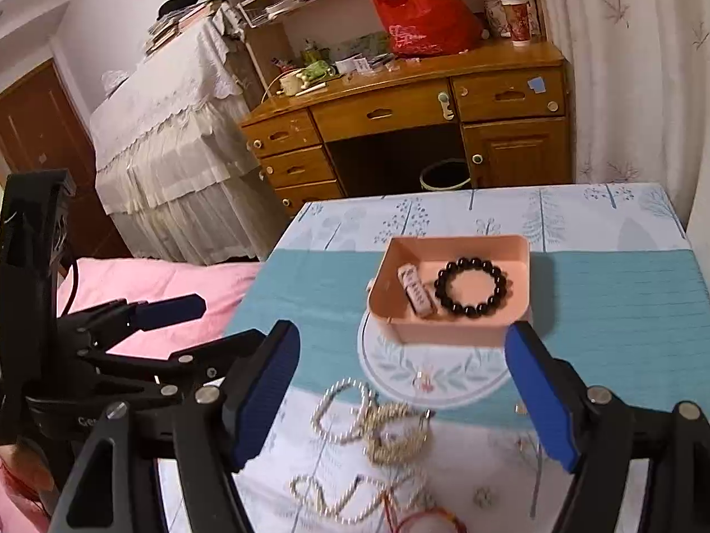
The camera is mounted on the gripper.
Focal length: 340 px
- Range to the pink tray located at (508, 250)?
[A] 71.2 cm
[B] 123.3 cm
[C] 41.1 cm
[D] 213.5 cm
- C
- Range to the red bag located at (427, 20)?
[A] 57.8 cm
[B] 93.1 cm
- B
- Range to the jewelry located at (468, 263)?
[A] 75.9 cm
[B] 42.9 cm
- B
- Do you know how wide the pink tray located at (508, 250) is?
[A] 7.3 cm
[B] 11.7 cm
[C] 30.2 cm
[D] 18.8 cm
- D
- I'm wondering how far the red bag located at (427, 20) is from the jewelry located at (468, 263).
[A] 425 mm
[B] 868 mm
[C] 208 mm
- B
